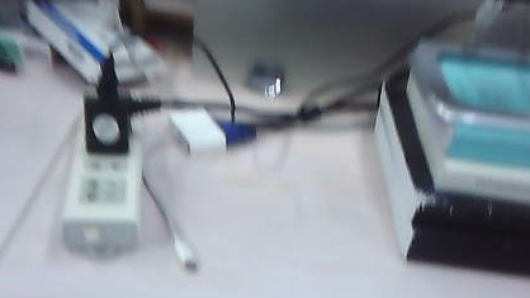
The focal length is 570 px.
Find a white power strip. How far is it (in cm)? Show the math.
Position in the image: (104, 192)
Edges: (67, 184), (140, 189)
Size in the image = sqrt((140 - 67)^2 + (189 - 184)^2) = 73 px
Physical size ≈ 5.6 cm
Distance from the camera = focal length * physical size / size in the image = 570 * 5.6 / 73 = 43.7 cm
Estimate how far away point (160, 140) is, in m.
0.57
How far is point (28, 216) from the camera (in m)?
0.46
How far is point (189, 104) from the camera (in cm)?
62.2
